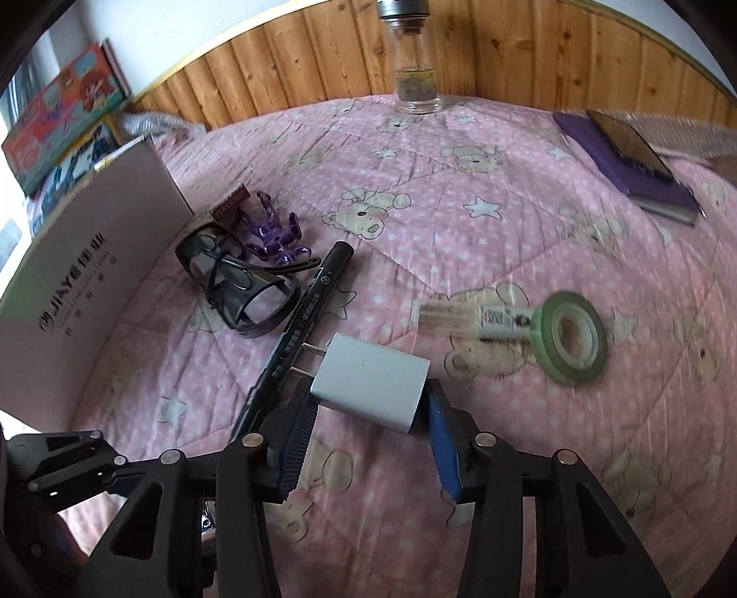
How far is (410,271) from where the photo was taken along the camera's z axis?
167 millimetres

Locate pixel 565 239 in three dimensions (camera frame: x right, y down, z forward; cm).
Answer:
(13.5, -4.3, 16.1)

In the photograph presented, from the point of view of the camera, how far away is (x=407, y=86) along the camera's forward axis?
0.314 metres

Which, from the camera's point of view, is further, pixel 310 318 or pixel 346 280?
pixel 346 280

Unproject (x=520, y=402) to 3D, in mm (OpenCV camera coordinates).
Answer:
(69, 47, 111)

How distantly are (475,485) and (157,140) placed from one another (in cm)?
92.7

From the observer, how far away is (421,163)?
9.42 inches

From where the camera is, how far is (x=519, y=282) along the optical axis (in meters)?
0.149

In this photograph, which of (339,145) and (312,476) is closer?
(312,476)

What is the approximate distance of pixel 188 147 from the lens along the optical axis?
1.641 ft

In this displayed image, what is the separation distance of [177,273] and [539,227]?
298 mm

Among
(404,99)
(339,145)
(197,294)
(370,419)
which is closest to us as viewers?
(370,419)

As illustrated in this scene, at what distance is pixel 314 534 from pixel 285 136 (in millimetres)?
446

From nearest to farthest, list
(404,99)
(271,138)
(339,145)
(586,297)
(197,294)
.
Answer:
(586,297), (197,294), (339,145), (404,99), (271,138)

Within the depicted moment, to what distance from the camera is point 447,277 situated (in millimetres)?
160

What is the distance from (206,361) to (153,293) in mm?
121

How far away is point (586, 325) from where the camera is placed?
0.115 m

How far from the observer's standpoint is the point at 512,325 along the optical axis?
129 millimetres

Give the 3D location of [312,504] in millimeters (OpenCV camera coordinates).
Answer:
(-25, 90, 101)

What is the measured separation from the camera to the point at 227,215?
0.216m

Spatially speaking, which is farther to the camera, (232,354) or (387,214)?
(387,214)

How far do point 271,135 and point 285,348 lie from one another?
1.267ft

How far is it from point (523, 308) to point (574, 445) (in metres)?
0.075
